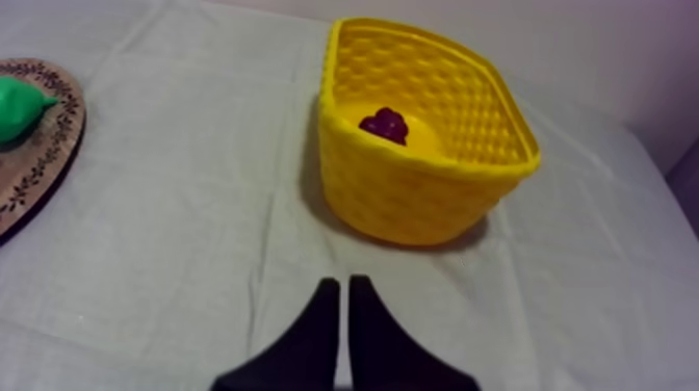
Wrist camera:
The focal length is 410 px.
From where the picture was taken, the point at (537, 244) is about 15.3 inches away.
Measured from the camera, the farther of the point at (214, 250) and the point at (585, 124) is the point at (585, 124).
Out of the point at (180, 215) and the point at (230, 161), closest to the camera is the point at (180, 215).
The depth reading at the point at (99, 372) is 7.7 inches.
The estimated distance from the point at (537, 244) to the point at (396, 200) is 7.4 inches.
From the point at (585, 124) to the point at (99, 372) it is 29.8 inches.
